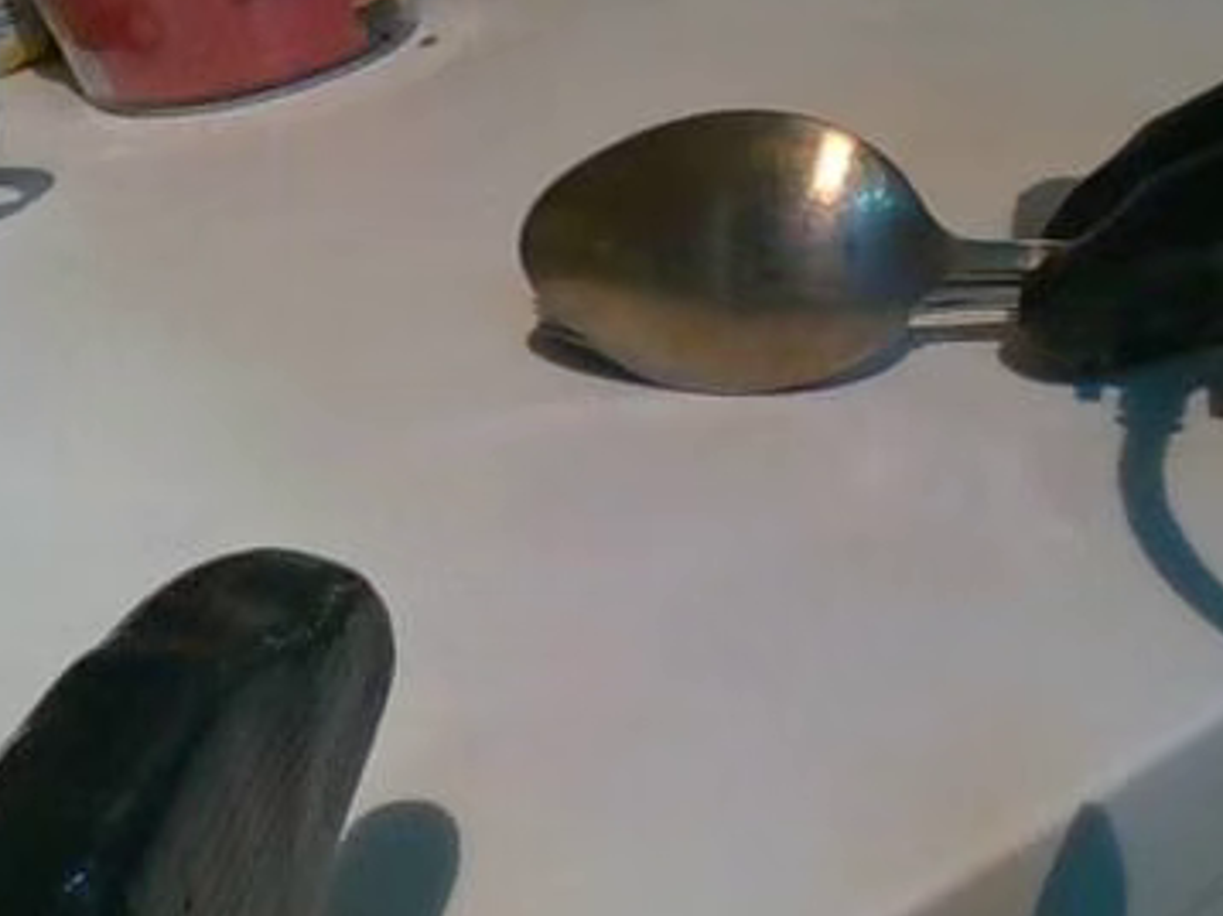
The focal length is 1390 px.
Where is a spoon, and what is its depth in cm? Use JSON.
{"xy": [725, 251], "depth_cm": 21.5}
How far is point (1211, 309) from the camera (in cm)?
19.6
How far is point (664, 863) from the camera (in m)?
0.15
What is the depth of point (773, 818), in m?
0.15
